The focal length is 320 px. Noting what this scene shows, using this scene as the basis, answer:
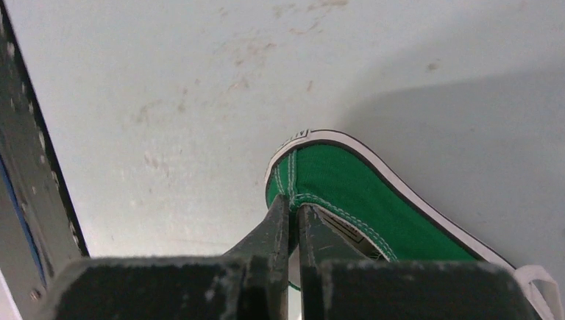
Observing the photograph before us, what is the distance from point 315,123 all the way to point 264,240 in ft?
0.465

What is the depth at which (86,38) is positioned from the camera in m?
0.254

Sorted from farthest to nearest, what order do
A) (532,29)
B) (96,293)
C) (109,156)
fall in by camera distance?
(109,156), (532,29), (96,293)

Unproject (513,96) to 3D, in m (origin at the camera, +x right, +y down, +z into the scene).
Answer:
(0.139, -0.038, 0.183)

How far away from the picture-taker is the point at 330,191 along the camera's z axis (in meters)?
0.171

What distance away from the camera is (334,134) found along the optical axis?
214 millimetres

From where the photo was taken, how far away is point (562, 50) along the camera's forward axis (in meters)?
0.170

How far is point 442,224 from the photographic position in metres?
0.200

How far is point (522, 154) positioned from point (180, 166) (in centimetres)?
24.5

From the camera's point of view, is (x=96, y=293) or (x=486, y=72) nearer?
(x=96, y=293)

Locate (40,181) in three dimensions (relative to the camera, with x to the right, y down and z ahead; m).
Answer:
(-0.232, 0.021, 0.311)

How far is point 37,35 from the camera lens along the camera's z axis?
0.265 metres

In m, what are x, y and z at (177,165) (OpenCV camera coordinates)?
(-0.086, 0.005, 0.265)

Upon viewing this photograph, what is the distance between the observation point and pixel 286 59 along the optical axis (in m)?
0.215

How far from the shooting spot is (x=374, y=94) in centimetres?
20.5

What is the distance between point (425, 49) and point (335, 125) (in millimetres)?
73

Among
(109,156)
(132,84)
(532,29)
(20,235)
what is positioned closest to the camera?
(532,29)

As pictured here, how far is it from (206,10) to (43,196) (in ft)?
0.811

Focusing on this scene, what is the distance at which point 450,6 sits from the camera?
0.589ft

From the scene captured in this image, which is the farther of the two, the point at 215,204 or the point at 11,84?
the point at 11,84

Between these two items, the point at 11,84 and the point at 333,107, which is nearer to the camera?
the point at 333,107

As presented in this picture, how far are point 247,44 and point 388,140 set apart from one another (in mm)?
116

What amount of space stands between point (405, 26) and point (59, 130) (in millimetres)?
296
